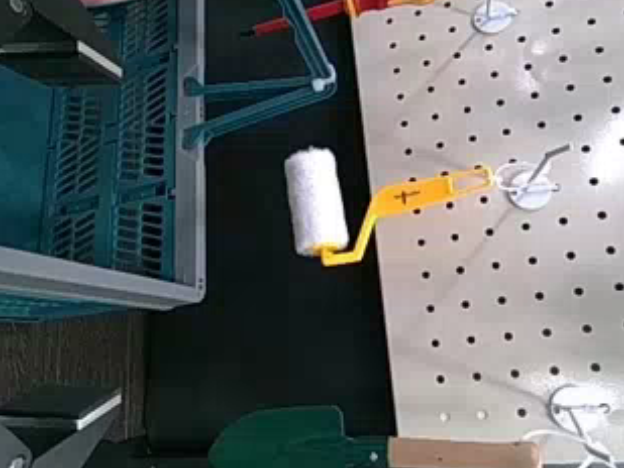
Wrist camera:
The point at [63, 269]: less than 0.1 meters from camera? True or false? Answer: False
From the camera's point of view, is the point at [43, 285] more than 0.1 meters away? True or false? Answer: True
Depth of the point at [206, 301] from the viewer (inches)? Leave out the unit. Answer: 18.0
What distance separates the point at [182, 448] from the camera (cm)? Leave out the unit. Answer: 43.5
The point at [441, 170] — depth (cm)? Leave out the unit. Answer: 38.8
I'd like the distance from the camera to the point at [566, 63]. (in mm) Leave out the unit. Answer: 371
